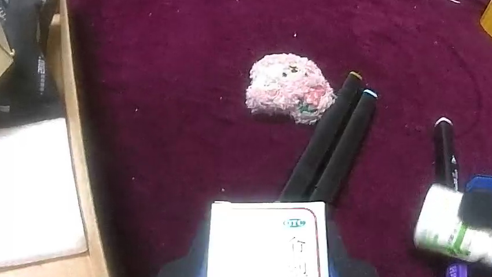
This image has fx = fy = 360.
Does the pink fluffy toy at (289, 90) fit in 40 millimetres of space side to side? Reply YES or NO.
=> NO
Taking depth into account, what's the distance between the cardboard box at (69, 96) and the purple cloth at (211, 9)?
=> About 187 millimetres, straight-line.
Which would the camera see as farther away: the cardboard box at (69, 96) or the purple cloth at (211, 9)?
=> It would be the purple cloth.
